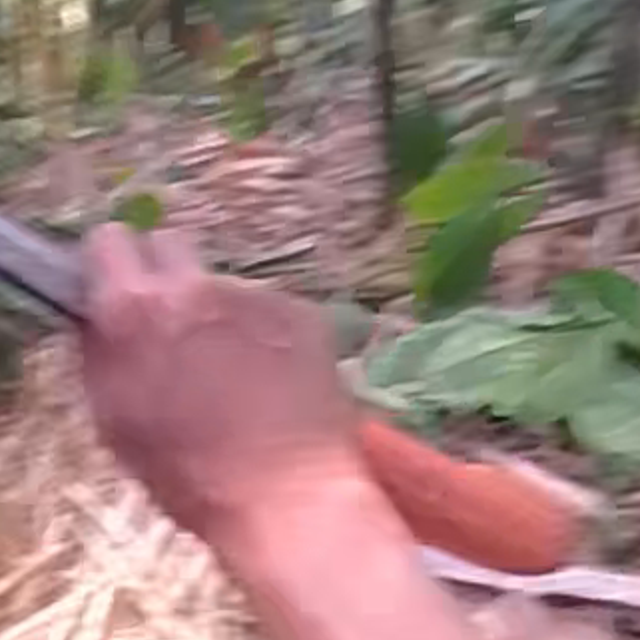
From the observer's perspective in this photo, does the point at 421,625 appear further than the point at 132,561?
No

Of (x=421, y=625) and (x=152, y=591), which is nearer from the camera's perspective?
(x=421, y=625)

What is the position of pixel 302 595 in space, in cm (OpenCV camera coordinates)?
(-0.5, 7.5, 32.6)

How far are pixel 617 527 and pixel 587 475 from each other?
0.195 ft

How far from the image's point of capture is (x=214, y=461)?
0.364 meters

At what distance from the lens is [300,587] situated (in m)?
0.328

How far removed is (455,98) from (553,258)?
2.309 feet

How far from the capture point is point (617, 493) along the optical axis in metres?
1.138

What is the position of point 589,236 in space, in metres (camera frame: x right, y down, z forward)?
(0.307, -0.095, 1.436)

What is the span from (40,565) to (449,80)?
1.486 metres

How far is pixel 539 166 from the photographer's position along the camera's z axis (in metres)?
1.362

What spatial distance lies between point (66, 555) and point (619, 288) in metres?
0.665

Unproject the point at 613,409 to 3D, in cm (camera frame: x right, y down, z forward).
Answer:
(29.5, 9.2, 125.7)

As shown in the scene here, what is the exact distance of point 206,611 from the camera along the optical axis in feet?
3.026

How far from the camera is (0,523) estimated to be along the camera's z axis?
0.933m

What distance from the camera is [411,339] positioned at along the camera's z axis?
1232mm

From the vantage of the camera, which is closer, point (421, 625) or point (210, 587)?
point (421, 625)

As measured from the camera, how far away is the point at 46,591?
90.8cm

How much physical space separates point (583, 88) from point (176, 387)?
5.764 ft

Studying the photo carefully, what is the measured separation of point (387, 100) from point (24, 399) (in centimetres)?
117.2

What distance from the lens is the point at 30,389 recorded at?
3.570ft
